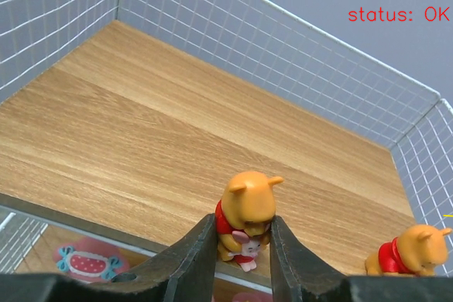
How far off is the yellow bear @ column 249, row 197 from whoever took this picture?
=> 4.9 in
